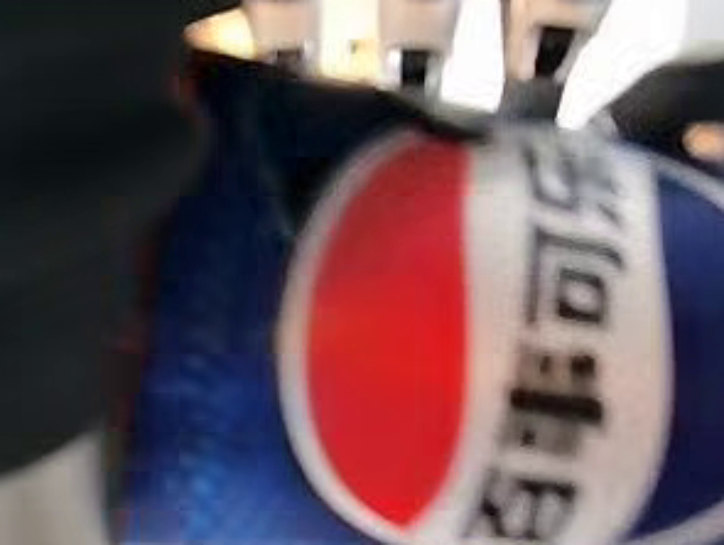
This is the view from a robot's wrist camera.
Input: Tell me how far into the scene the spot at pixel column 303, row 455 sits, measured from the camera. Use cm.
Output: About 8.8 cm
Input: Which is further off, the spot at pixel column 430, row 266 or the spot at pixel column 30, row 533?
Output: The spot at pixel column 430, row 266
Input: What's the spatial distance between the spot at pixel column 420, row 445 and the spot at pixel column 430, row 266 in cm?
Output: About 2.1 cm
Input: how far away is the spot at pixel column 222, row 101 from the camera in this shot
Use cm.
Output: About 9.1 cm
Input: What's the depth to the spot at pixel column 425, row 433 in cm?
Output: About 8.8 cm
